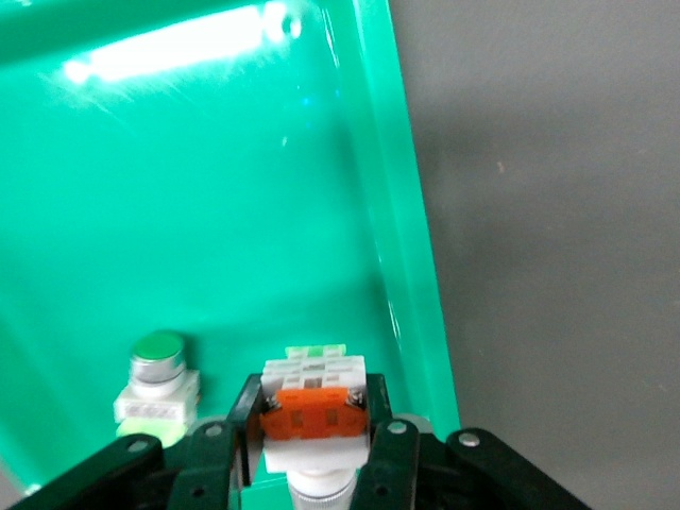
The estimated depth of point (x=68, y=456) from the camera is 26.1cm.
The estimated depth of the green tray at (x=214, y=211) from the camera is 21.3cm.
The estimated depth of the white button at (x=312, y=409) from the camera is 13.3cm.
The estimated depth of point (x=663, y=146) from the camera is 20.8cm.
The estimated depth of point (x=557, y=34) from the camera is 18.6cm.
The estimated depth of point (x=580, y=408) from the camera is 27.7cm.
